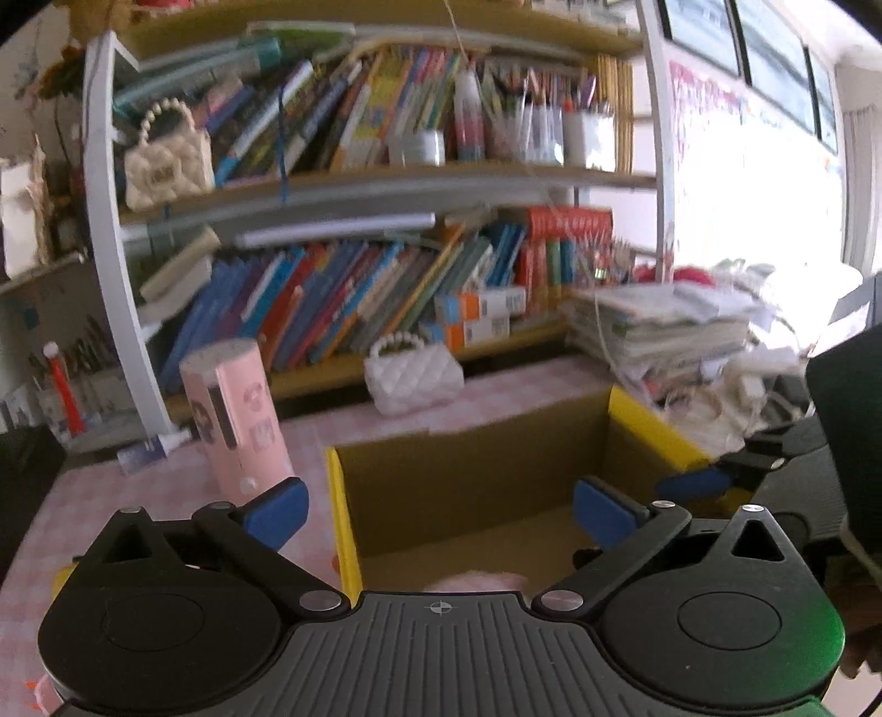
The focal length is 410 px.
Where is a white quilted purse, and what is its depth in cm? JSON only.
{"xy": [414, 378], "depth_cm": 54.4}
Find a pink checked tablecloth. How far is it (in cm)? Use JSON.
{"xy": [342, 425], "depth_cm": 53.8}
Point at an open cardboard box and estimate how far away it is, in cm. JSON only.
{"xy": [474, 480], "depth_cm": 32.0}
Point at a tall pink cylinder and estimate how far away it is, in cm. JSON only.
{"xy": [237, 414], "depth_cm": 33.5}
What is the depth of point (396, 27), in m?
0.477
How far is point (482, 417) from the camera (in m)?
0.532
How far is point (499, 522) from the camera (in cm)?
35.0
